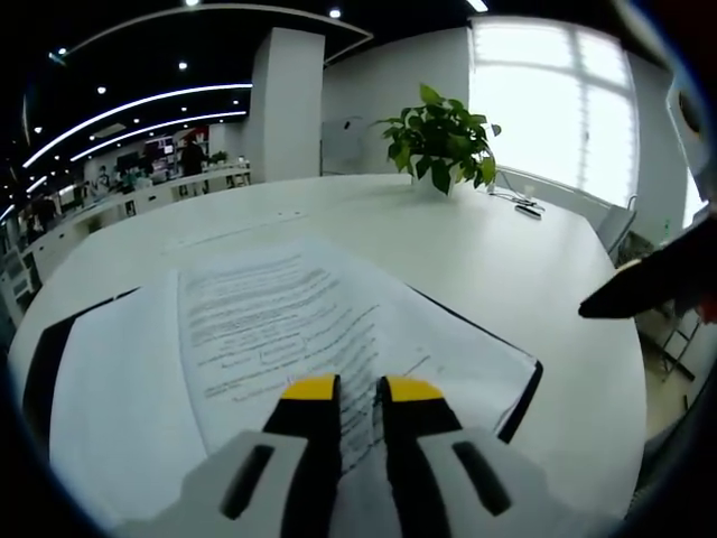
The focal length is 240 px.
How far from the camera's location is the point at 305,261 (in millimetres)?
242

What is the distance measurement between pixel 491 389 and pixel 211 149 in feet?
23.221

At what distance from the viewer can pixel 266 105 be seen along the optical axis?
195.9 cm

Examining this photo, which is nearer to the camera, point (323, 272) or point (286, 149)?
point (323, 272)

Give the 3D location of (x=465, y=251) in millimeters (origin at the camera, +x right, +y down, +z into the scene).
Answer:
(148, -25, 312)

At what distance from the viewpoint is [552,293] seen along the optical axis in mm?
219

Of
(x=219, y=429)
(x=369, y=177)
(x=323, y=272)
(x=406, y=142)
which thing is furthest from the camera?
(x=369, y=177)

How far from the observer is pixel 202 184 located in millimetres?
3459

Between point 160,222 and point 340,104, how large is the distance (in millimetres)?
3482

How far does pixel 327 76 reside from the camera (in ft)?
9.854

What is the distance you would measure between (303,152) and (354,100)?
1212 millimetres

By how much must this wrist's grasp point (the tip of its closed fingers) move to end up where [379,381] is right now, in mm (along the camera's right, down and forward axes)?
(6, 2, 1)

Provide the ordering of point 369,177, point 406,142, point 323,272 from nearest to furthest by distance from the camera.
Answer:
1. point 323,272
2. point 406,142
3. point 369,177

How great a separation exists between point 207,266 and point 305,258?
11.4 cm

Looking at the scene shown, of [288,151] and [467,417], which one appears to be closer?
[467,417]

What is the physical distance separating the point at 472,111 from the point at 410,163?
191.9 centimetres

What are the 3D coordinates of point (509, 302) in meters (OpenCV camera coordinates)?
(0.150, 0.034, 0.205)

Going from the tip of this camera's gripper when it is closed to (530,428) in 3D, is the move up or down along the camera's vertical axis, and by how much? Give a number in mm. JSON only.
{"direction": "down", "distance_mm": 36}

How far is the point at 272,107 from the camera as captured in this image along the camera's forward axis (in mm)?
2011

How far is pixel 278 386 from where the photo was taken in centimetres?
11.0

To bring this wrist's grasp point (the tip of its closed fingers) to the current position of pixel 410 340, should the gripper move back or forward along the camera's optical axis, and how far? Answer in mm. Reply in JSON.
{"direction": "forward", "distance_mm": 29}

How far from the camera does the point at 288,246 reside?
0.278m

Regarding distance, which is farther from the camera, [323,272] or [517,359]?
[323,272]

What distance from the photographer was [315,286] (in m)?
0.200

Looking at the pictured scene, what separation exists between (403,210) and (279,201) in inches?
12.24

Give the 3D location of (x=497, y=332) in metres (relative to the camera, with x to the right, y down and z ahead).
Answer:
(0.113, 0.052, 0.167)

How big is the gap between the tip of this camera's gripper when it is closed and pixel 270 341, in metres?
0.068
